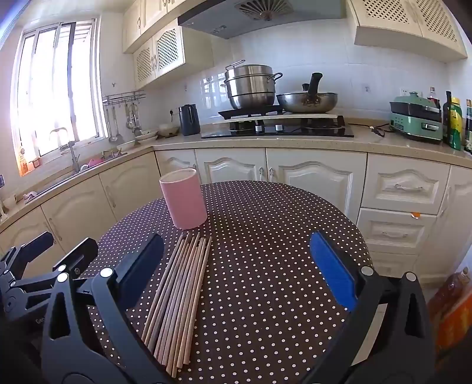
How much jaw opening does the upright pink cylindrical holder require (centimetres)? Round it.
From the image, the width of the upright pink cylindrical holder is estimated at 8 cm.
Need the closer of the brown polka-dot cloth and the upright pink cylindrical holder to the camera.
Between the brown polka-dot cloth and the upright pink cylindrical holder, the lens is nearest to the brown polka-dot cloth.
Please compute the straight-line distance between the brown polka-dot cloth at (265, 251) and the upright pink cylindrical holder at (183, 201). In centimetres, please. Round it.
The brown polka-dot cloth and the upright pink cylindrical holder sit about 18 cm from each other.
